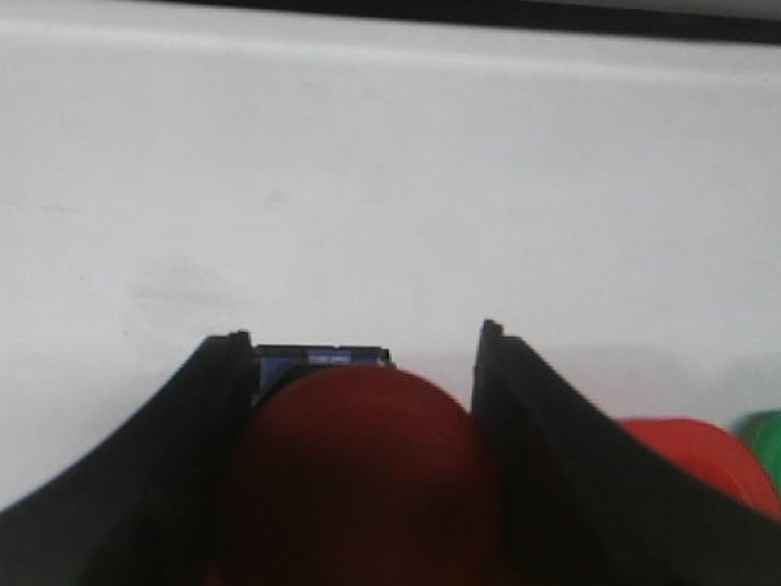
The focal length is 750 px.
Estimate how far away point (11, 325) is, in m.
0.265
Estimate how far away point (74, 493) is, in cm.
7.4
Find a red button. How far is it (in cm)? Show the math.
Pixel: (360, 491)
Endpoints: (222, 490), (496, 490)
Span in the image = 496 - 222 = 274 px
Actual span ≈ 3.6 cm
Depth = focal length · actual span / span in the image = 750 · 3.6 / 274 = 9.9 cm
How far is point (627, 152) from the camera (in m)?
0.350
